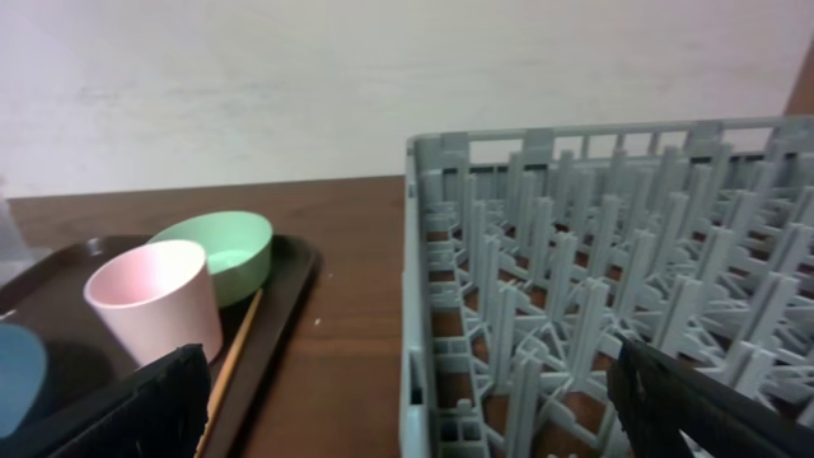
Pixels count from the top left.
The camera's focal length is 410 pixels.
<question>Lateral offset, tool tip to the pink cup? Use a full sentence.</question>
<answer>Compared with the fingertips, the pink cup sits off to the side by 20.0cm left.</answer>
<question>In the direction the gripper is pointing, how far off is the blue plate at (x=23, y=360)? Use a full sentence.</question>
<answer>The forward distance from the fingertips along the approach axis to the blue plate is 15.1cm.</answer>
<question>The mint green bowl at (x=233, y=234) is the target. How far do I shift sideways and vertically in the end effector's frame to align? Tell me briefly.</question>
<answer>Shift 18.2cm left and 11.6cm down.</answer>
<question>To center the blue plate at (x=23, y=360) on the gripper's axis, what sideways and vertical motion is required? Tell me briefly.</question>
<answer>Go 27.1cm left and 13.6cm down.</answer>
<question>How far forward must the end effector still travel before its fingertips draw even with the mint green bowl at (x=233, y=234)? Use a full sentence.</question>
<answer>The forward offset of the mint green bowl from the gripper's fingertips along the gripper's axis is 31.9cm.</answer>
